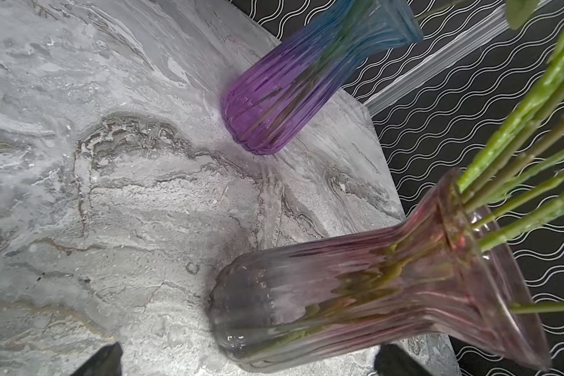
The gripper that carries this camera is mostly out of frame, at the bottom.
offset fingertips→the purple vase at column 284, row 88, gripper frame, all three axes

Estimate: 4 cm to the right, 5 cm up and 29 cm forward.

